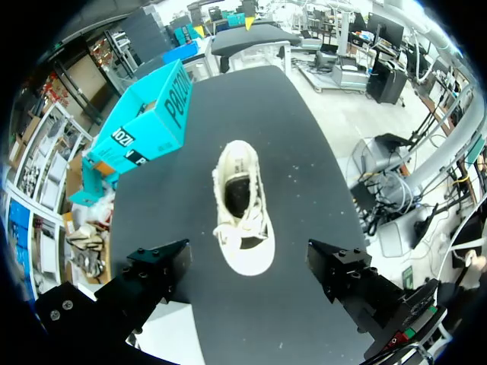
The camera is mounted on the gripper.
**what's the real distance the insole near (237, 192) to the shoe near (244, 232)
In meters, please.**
0.069

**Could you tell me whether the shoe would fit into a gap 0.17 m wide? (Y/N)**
Y.

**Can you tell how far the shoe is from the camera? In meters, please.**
0.230

